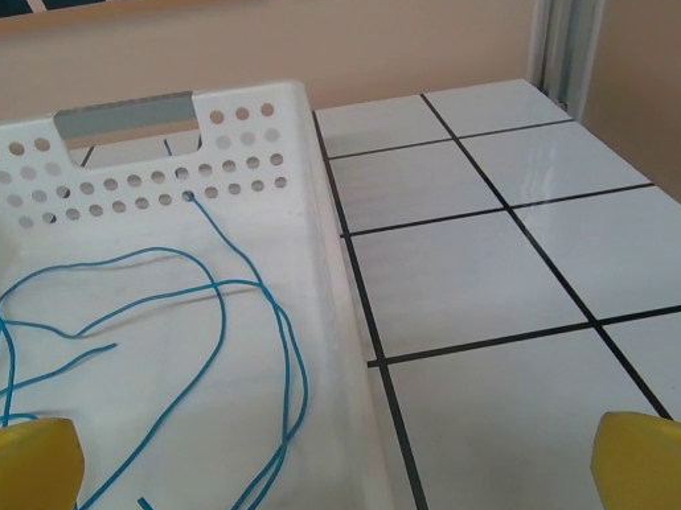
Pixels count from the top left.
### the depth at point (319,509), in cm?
It's about 18.2 centimeters away.

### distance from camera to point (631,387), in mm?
The camera is 212 millimeters from point (631,387).

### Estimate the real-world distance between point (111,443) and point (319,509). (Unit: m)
About 0.091 meters.

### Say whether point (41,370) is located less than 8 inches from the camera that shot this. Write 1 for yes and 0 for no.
0

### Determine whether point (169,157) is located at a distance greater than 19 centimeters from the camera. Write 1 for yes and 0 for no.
1

